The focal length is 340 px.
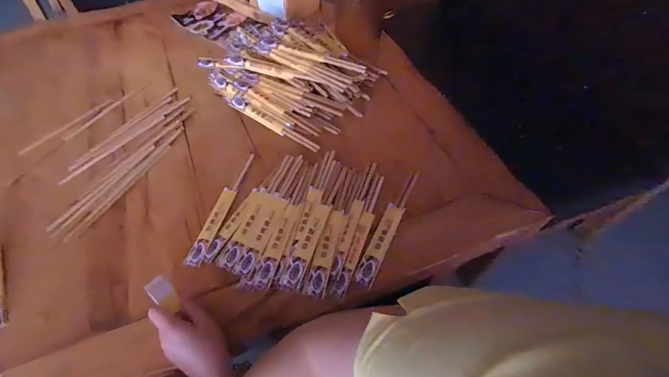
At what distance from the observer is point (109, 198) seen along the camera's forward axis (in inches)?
24.43

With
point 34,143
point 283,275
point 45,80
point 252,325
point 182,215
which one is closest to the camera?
point 252,325

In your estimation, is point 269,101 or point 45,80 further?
point 45,80

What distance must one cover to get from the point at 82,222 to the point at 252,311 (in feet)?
1.24

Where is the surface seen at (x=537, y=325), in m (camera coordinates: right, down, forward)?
(0.118, 0.080, 0.200)

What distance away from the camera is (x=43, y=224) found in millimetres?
584

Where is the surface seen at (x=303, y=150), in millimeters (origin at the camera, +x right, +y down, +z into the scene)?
(-64, -75, 671)

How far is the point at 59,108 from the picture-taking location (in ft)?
2.47

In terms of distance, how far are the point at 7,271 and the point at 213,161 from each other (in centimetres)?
38.1

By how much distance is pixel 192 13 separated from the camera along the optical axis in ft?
3.36

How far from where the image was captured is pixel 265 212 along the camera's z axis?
578 mm

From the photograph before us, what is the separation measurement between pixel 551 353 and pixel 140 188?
0.67 meters

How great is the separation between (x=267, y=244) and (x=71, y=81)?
68.9cm

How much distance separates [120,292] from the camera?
1.690 feet

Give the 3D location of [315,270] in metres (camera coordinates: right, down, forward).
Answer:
(-0.031, 0.127, 0.514)

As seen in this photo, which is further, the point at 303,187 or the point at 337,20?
the point at 337,20

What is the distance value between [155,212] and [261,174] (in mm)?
201

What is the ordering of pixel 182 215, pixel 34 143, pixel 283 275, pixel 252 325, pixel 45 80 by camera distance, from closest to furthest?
1. pixel 252 325
2. pixel 283 275
3. pixel 182 215
4. pixel 34 143
5. pixel 45 80

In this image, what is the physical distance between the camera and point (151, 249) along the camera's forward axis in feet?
1.83

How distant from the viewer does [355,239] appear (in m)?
0.55

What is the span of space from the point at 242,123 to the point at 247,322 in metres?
0.43

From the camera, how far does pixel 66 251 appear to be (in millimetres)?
558

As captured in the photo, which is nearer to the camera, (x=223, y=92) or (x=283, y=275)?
(x=283, y=275)
